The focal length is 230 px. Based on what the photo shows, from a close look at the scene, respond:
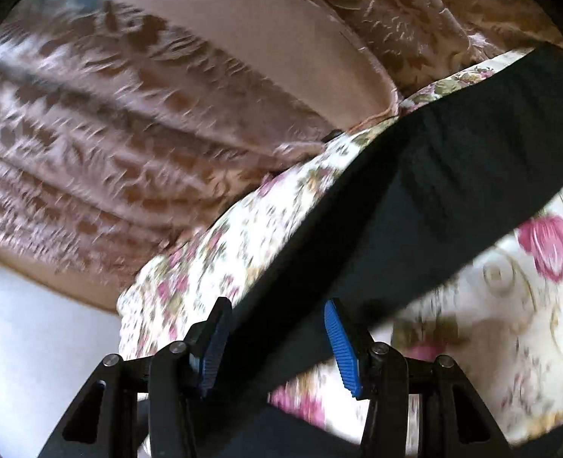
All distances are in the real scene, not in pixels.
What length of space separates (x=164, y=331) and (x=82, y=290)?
4.255 feet

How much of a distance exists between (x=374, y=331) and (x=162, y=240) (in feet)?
1.76

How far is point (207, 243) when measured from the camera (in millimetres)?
446

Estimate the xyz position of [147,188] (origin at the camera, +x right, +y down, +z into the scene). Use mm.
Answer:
(-230, -73, 353)

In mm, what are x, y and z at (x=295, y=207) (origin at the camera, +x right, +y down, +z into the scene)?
(18, -28, 306)

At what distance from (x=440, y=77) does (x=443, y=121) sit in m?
0.12

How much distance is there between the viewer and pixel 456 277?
0.478 feet

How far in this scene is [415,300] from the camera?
6.46 inches

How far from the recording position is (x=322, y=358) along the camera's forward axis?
0.19 metres

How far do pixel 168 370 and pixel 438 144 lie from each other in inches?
10.19

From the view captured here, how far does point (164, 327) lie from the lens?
0.47 metres

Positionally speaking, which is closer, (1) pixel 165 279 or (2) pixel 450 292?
(2) pixel 450 292

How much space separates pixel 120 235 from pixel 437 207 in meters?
0.61

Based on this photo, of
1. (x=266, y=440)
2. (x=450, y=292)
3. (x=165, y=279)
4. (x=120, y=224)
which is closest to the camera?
(x=450, y=292)

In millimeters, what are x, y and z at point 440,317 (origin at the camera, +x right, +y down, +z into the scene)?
(126, 67, 143)

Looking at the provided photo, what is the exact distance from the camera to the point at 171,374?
5.6 cm

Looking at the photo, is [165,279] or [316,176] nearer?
[316,176]

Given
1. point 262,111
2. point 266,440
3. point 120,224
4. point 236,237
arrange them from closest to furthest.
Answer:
point 266,440, point 262,111, point 236,237, point 120,224

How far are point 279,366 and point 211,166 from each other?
29.8 centimetres

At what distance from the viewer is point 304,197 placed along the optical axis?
30.0 centimetres

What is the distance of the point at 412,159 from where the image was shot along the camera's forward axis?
0.20m

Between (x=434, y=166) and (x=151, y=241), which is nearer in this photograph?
(x=434, y=166)

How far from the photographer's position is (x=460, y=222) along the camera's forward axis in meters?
0.15
